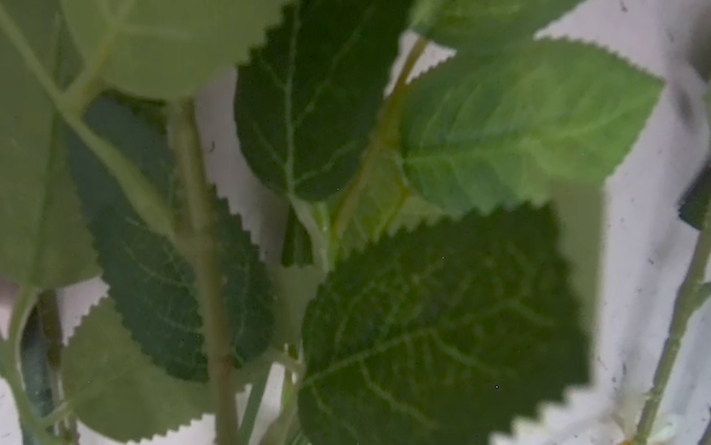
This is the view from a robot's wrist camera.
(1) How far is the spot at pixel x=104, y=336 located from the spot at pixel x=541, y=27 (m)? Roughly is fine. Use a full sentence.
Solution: Taking depth into account, the spot at pixel x=104, y=336 and the spot at pixel x=541, y=27 are 0.10 metres apart.
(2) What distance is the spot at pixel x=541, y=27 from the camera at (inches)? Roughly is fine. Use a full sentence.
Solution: The range from the camera to the spot at pixel x=541, y=27 is 4 inches.
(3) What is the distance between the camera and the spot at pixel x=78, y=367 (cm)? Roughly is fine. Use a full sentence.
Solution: Relative to the camera, the spot at pixel x=78, y=367 sits at a depth of 9 centimetres.
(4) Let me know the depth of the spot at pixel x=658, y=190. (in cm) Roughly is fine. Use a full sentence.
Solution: The spot at pixel x=658, y=190 is at a depth of 20 centimetres.
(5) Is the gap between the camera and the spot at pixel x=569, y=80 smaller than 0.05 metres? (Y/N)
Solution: N
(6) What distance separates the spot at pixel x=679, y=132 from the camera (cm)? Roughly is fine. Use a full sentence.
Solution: In this image, the depth of the spot at pixel x=679, y=132 is roughly 20 centimetres.
